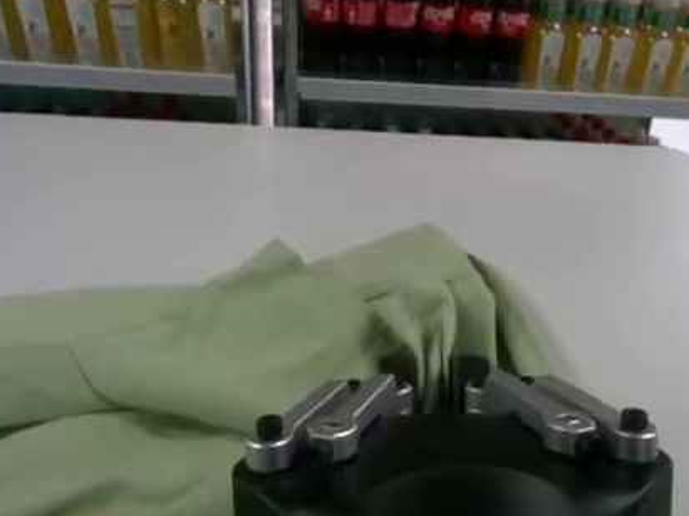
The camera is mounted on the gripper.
In camera coordinates, the cloth at (198, 359) has a depth of 23.4 centimetres.
In camera coordinates, pixel (4, 198) has a depth of 38.6 centimetres.
In camera coordinates, pixel (200, 297) has a depth of 27.9 centimetres.
In camera coordinates, pixel (250, 304) has a depth of 27.3 centimetres.
In camera coordinates, pixel (498, 39) has a depth of 101.0 centimetres.
In camera coordinates, pixel (76, 198) has a depth of 38.9 centimetres.
